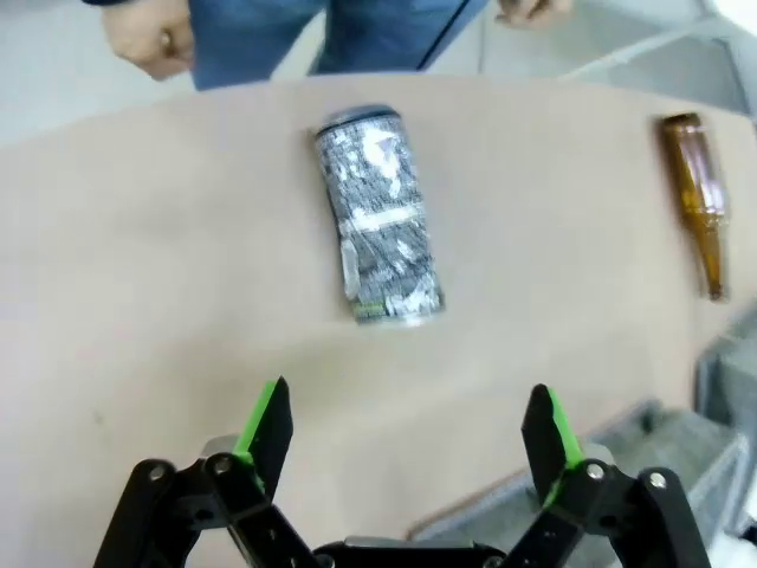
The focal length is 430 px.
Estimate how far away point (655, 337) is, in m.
0.350
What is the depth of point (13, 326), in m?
0.185
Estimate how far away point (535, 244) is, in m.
0.298
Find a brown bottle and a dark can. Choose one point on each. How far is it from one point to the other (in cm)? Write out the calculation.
Brown bottle: at (700, 192), depth: about 33.1 cm
Dark can: at (361, 142), depth: about 20.7 cm
Gap in the image plane: about 32.6 cm
Depth gap = 33.1 - 20.7 = 12.4 cm
Straight-line distance = sqrt(gap in the image plane^2 + depth gap^2) = sqrt(32.6^2 + 12.4^2) = 34.9 cm
